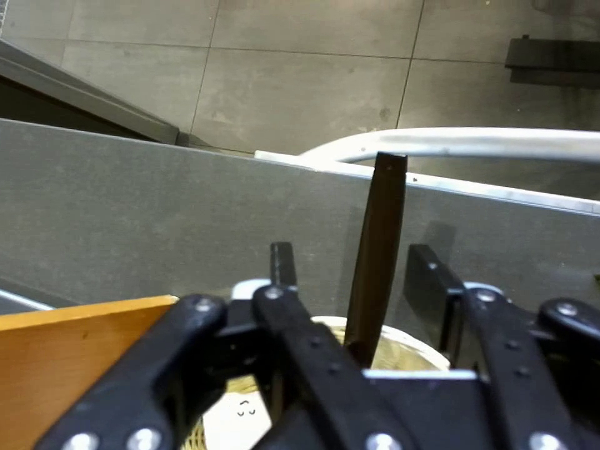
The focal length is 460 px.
Along the viewing direction, how far away is pixel <450, 377>? 0.099 meters
What's farther from the viewpoint: pixel <35, 162> or pixel <530, 89>? Pixel <530, 89>
Which is farther out, pixel <78, 292> or pixel <424, 79>? Pixel <424, 79>
What's the camera's distance to pixel <175, 55>? 1.493 meters
how far apart pixel <424, 79> and pixel <35, 162> 1.034 meters
how far away is pixel <207, 35> from the camera in this shot 1.455 meters
